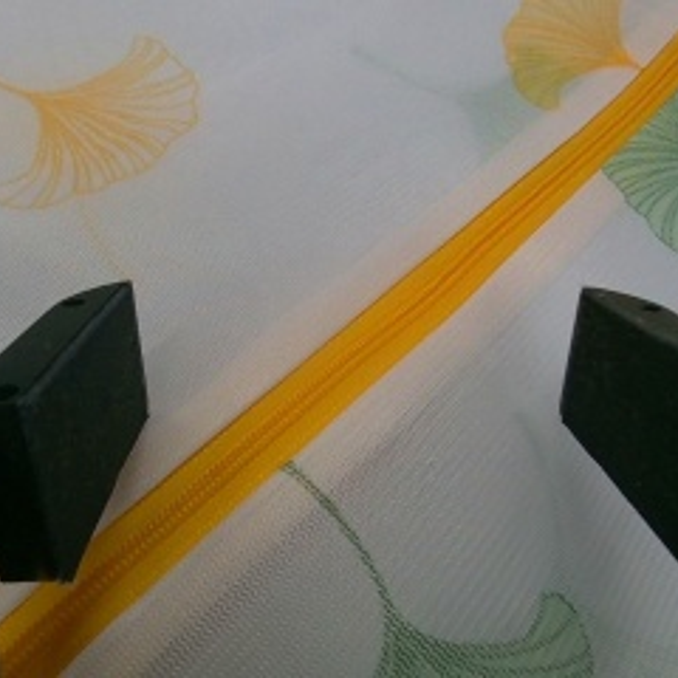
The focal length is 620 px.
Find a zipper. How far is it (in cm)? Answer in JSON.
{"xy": [153, 535], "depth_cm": 11.4}
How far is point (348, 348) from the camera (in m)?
0.139
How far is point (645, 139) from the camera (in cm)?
18.0
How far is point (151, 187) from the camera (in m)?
0.154
